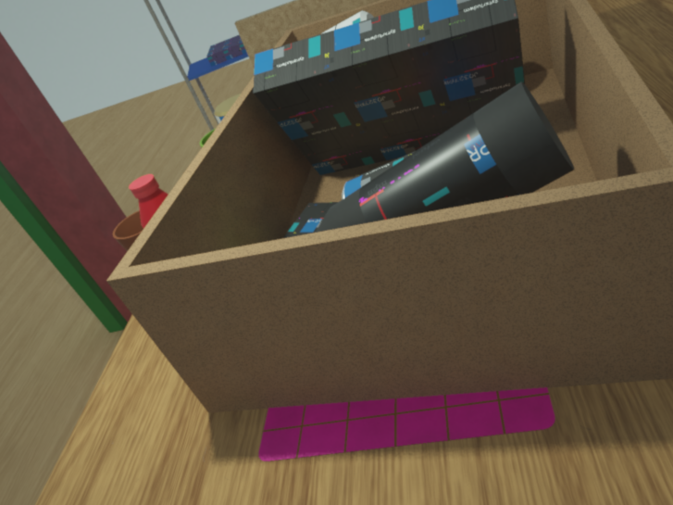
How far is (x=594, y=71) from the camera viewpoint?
0.485m

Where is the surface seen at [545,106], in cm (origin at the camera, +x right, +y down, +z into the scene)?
(28.9, -20.2, 74.6)

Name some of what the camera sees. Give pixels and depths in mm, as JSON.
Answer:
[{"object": "box", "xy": [393, 77], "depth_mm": 614}]

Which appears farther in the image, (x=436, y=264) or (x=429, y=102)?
(x=429, y=102)

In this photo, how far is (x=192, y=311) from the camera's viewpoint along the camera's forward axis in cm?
42.3

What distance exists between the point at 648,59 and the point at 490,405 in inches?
23.89

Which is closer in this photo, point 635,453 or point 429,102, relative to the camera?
point 635,453

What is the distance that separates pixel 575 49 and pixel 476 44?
10.8 centimetres

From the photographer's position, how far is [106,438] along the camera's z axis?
530mm

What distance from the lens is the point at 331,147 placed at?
0.743 m

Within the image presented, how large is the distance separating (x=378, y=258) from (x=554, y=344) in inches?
5.62

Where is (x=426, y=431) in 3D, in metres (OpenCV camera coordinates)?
(0.069, 0.138, 0.419)

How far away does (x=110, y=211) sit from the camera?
76.10 inches

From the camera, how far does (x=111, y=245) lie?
6.221 ft

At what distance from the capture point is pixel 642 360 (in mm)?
379

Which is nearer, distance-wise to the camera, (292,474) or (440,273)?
(440,273)

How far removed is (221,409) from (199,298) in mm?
143

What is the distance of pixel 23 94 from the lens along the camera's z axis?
1.657 m
